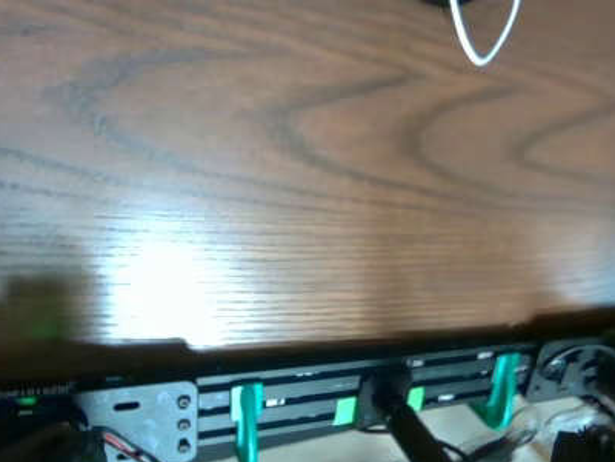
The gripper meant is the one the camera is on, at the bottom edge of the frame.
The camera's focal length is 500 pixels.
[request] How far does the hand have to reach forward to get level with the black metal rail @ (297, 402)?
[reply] 0.227 m
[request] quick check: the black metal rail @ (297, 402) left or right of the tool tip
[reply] left
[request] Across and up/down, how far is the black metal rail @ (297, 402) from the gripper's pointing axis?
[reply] left: 0.025 m, down: 0.179 m
